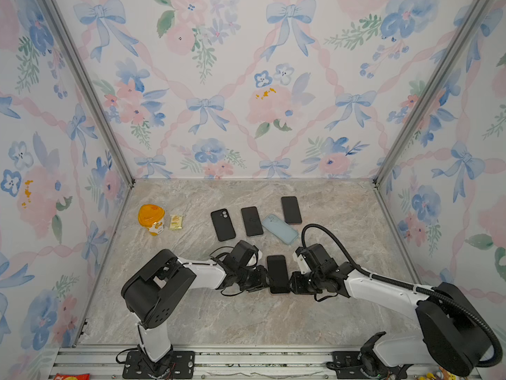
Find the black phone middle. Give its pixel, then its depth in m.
(253, 224), 1.070 m
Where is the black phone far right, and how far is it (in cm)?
(292, 215), 109.7 cm
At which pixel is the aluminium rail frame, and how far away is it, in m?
(305, 374), 0.748 m
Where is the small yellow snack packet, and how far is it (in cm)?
(176, 220), 106.9 cm
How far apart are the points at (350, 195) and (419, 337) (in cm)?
74.6
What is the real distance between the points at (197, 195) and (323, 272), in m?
0.678
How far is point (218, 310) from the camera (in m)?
0.862
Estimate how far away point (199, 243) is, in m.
1.022
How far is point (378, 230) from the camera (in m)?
1.063
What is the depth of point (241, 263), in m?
0.744
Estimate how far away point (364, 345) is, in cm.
70.1
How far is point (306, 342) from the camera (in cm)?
80.3
